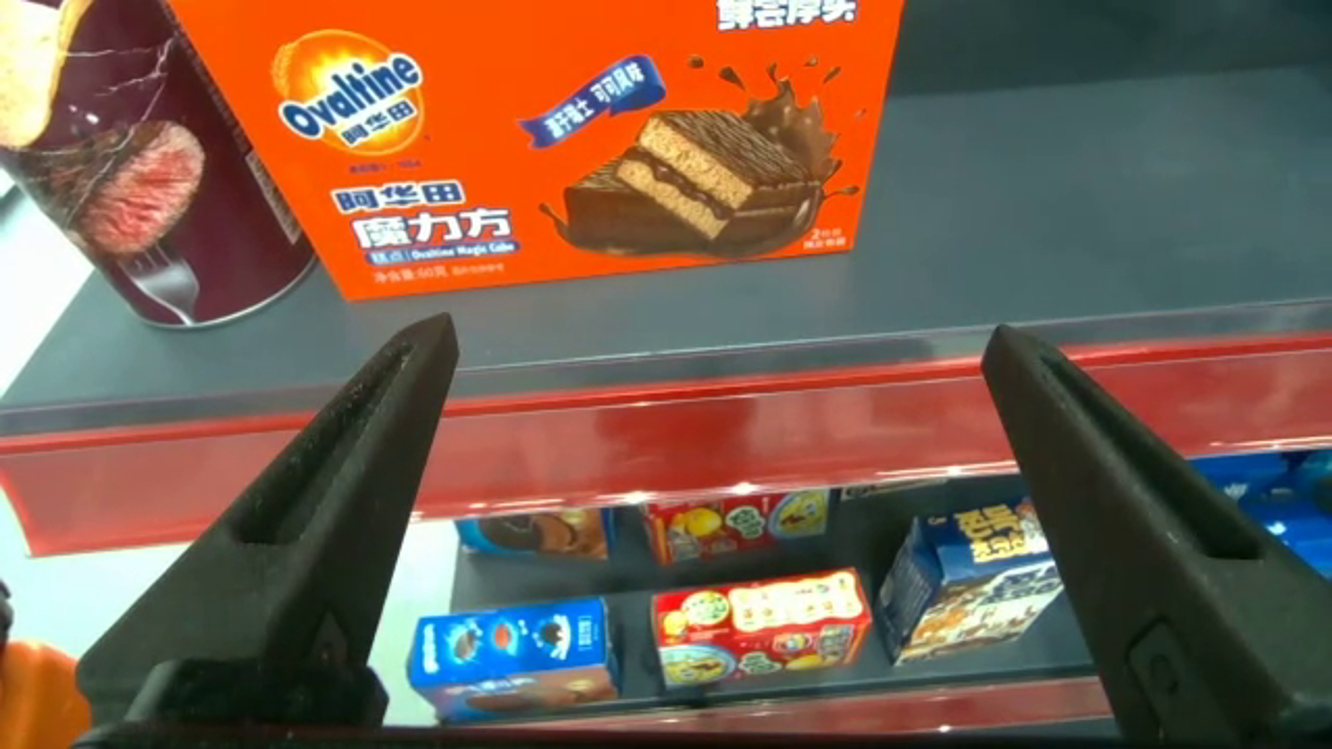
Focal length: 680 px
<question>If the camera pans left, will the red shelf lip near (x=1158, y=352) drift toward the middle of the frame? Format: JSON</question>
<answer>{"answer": "no"}</answer>
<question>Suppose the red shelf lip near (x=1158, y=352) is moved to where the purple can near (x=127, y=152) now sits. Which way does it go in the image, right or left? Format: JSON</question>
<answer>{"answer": "left"}</answer>
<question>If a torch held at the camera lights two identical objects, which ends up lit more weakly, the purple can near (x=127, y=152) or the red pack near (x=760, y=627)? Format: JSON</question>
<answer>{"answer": "the red pack"}</answer>
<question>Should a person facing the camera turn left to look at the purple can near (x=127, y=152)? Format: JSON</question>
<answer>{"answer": "no"}</answer>
